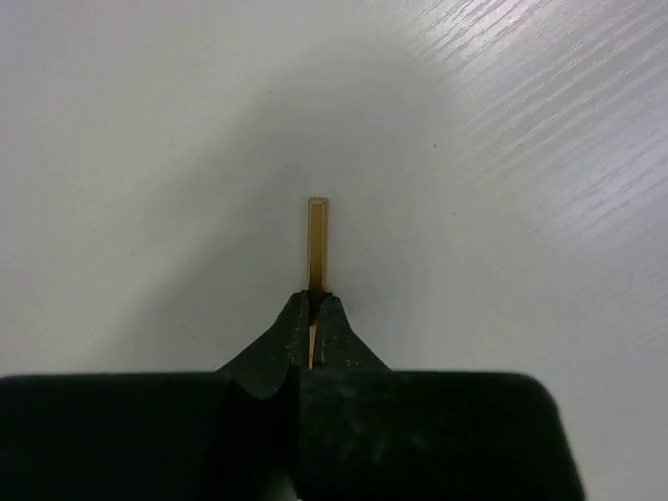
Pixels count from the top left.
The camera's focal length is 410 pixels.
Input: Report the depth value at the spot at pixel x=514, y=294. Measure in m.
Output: 0.142
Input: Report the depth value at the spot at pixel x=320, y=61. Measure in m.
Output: 0.123
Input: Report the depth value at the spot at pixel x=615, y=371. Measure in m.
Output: 0.148
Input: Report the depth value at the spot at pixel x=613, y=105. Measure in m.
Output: 0.117
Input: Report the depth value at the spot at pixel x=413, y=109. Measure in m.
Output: 0.124
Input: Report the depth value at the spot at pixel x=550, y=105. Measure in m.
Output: 0.119
